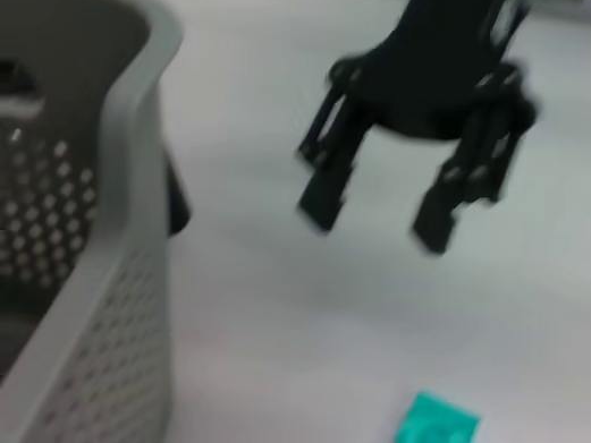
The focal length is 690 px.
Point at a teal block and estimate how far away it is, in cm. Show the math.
Pixel: (438, 425)
Endpoints: (403, 419), (480, 419)
Size in pixels = 480 - 403 = 77 px
Real size ≈ 3.6 cm
Depth = focal length * real size / size in pixels = 690 * 3.6 / 77 = 32.3 cm
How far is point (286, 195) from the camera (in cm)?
46.0
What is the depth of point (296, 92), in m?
0.57
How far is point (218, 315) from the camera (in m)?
0.37
